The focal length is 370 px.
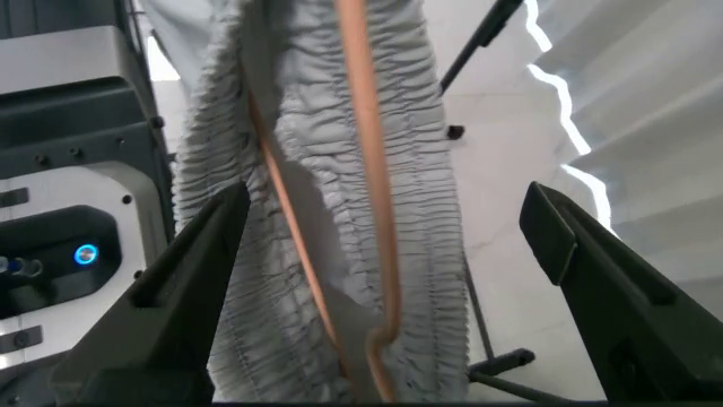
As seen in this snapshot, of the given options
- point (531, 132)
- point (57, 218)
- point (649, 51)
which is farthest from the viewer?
point (531, 132)

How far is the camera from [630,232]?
1.167 meters

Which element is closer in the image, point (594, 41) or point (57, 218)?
point (57, 218)

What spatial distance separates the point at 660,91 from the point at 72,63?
1.344 metres

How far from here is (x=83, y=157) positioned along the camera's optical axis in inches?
11.70

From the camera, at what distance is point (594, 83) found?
123.5 centimetres

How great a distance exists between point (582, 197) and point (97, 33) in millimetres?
1378

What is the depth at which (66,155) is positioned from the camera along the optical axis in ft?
0.972

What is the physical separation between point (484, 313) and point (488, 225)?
0.270 meters

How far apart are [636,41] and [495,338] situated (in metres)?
0.984

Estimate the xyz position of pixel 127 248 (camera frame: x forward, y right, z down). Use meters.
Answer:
(0.267, -0.171, 0.034)

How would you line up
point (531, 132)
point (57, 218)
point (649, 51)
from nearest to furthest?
point (57, 218), point (649, 51), point (531, 132)

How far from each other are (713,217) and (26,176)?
1.373 meters

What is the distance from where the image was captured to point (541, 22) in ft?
4.570

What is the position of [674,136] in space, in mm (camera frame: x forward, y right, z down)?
(1003, 888, -183)

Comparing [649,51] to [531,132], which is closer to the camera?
[649,51]

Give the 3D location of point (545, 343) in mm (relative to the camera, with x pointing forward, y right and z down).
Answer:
(1078, 560, 423)

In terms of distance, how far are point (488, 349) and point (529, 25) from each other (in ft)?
3.999

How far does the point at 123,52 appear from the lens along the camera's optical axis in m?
0.306

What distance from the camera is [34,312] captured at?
25.0 centimetres

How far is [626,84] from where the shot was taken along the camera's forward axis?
44.16 inches

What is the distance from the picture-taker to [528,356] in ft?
3.346

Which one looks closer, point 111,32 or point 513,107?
point 111,32
